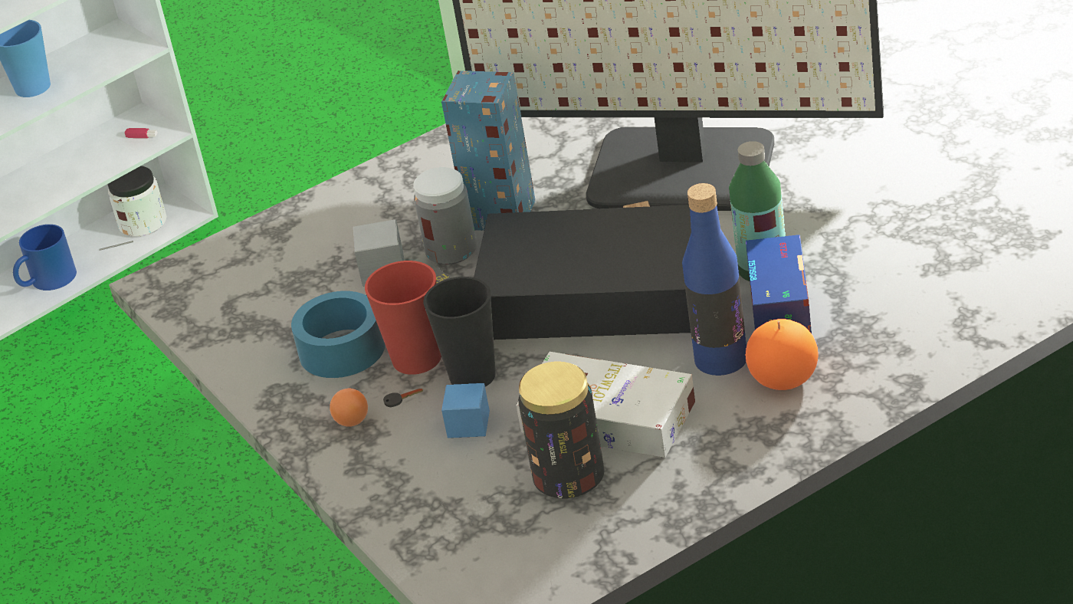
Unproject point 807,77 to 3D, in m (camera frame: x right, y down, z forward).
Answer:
(0.325, -0.270, 2.831)

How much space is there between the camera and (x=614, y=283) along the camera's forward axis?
269.0 centimetres

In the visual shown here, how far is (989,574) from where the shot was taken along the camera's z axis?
7.795 feet

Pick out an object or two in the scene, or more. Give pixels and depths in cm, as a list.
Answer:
- jar (560, 430): 244.6 cm
- bottle (754, 201): 268.9 cm

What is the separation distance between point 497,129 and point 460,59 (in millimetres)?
1630

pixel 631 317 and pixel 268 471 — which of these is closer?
pixel 631 317

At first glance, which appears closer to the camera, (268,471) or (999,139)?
(999,139)

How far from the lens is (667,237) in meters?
2.746

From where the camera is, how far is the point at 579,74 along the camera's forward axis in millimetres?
2899

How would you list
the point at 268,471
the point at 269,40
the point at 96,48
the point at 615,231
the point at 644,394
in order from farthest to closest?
1. the point at 269,40
2. the point at 96,48
3. the point at 268,471
4. the point at 615,231
5. the point at 644,394

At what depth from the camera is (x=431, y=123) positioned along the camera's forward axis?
439.8 cm

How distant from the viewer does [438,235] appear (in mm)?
2841

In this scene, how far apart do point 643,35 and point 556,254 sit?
30.1cm

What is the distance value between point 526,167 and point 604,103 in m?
0.124

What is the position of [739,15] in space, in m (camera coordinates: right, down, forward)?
(0.241, -0.339, 2.798)

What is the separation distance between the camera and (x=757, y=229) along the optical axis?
2.712 m

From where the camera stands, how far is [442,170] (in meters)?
2.845

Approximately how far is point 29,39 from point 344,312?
1.418 metres
